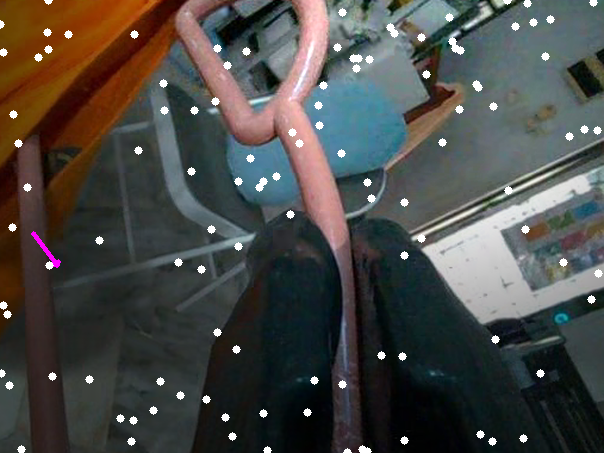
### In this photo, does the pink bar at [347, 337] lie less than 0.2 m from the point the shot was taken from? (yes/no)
Yes

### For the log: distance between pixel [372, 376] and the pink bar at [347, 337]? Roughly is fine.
It's about 0.01 m.

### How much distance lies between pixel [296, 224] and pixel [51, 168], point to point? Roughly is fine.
Approximately 0.12 m.

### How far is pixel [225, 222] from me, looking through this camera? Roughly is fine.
Approximately 1.02 m.

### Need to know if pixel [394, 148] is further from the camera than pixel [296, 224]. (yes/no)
Yes

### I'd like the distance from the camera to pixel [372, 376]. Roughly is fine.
Looks like 0.07 m.

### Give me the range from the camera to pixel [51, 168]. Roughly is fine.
0.16 m.

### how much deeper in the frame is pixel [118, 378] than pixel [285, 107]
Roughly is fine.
I'd say 0.97 m.

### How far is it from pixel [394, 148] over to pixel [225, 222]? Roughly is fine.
Estimated: 0.43 m.

